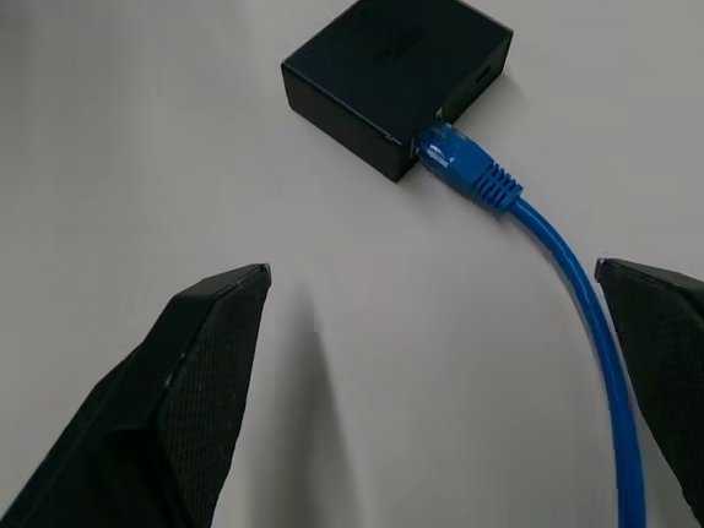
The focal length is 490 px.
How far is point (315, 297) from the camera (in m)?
0.122
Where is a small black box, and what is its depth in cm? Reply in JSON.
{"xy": [410, 55], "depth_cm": 13.5}
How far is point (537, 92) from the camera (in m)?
0.150
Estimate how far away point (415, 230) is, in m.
0.130
